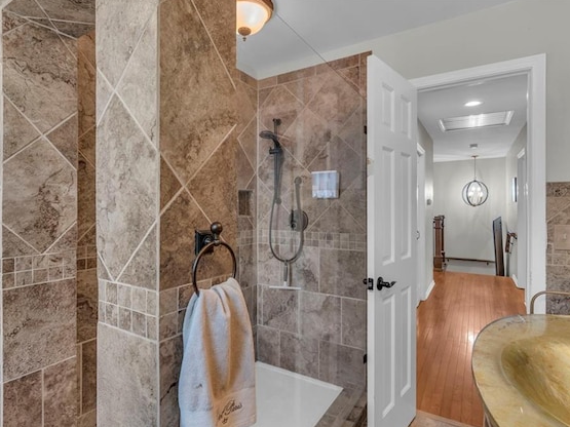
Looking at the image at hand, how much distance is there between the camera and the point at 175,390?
77cm

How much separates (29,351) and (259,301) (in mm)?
1324

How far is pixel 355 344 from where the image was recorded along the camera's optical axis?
2.09m

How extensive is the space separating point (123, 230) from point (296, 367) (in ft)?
6.08

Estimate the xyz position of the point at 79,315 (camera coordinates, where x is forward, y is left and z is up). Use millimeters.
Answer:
(1328, 858, -426)

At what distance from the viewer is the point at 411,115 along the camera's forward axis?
6.85 feet

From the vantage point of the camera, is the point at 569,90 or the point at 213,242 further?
the point at 569,90

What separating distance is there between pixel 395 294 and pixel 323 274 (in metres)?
0.52

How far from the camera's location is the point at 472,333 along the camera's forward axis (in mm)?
3575

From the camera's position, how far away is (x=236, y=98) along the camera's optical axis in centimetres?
100

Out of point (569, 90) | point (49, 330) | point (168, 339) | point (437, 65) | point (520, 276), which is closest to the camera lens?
point (168, 339)

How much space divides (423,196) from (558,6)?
10.1 ft

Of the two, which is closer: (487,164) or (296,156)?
(296,156)

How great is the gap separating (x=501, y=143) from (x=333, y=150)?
516 centimetres

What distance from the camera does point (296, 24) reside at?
2.03 meters

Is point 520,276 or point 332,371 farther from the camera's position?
point 520,276

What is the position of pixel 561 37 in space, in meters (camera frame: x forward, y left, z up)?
(1.74, -1.41, 0.90)

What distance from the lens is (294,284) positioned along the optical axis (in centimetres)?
231

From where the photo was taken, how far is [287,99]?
227cm

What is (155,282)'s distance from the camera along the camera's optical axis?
2.43 ft

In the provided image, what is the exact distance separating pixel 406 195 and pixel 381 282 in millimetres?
612

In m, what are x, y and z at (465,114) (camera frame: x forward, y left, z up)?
(3.96, -2.13, 1.17)

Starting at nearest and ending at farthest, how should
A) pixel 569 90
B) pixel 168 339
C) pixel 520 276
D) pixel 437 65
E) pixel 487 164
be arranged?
pixel 168 339
pixel 569 90
pixel 437 65
pixel 520 276
pixel 487 164
